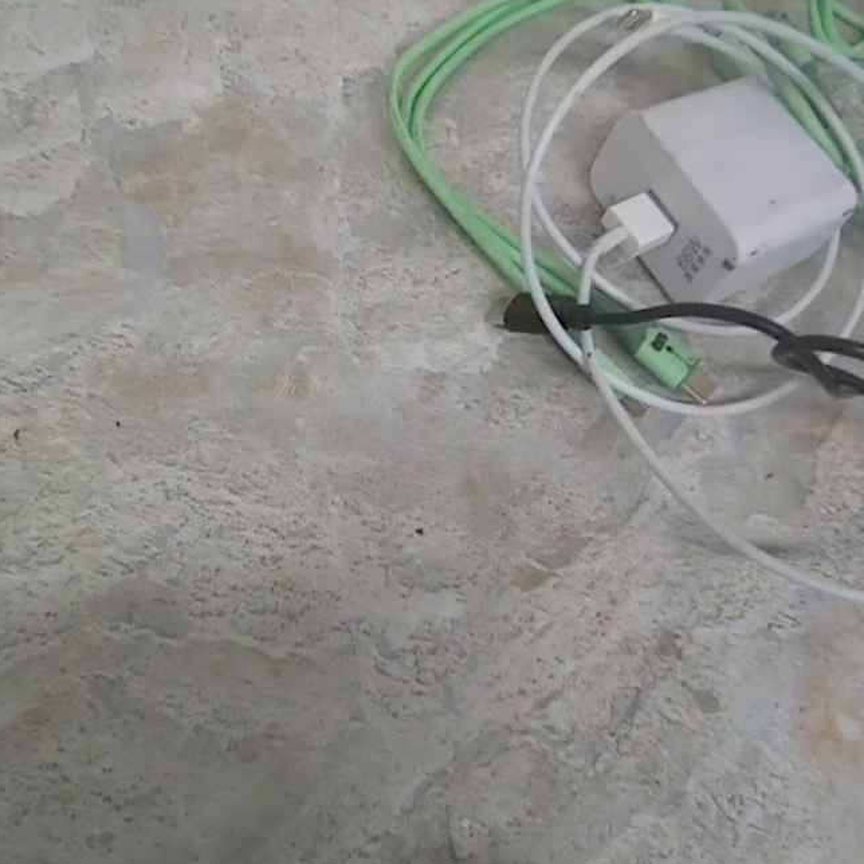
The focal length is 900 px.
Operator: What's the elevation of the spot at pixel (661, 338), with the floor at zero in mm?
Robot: Measured up from the floor, the spot at pixel (661, 338) is at 0 mm.
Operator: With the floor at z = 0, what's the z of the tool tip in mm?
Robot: The fingertips are 83 mm off the floor.
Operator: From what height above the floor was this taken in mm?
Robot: The camera is 188 mm above the floor.
